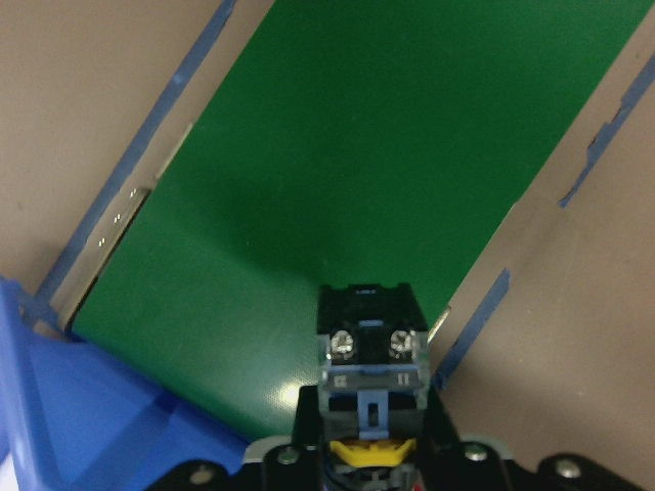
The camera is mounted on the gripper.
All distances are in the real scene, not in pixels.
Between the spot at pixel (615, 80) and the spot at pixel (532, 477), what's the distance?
approx 26.6 cm

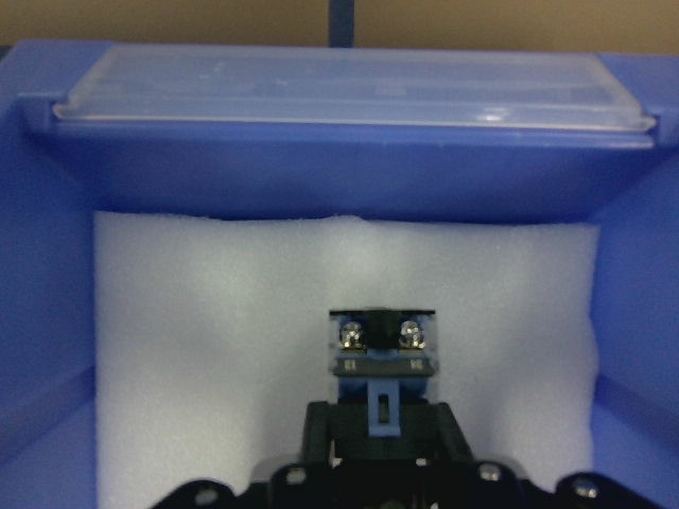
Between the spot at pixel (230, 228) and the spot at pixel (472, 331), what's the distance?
approx 9.4 cm

